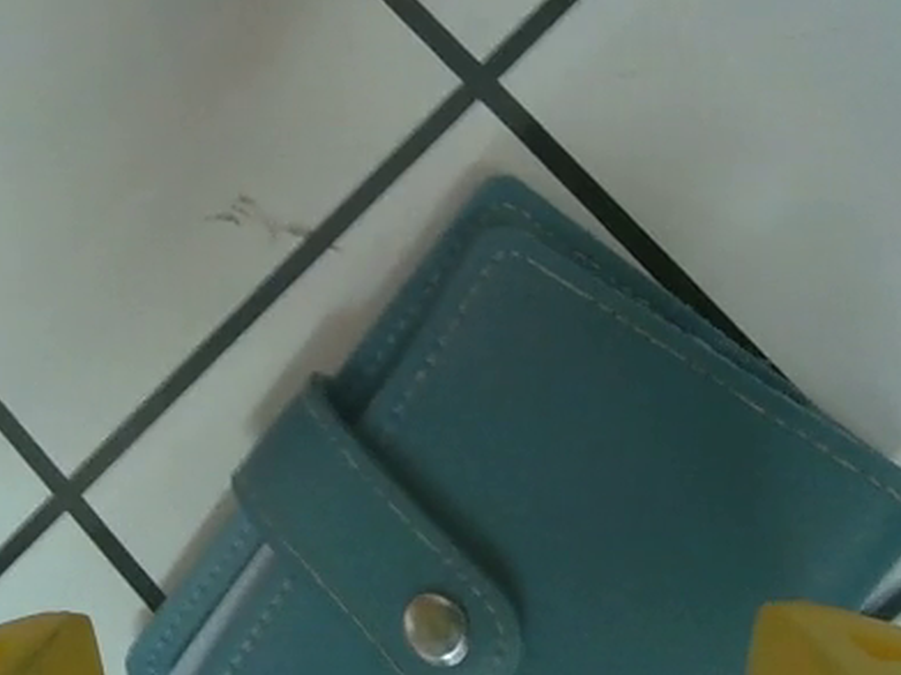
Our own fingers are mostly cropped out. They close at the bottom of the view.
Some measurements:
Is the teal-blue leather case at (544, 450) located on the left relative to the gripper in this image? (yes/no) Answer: no
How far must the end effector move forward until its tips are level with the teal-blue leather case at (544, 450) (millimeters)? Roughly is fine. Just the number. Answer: 41
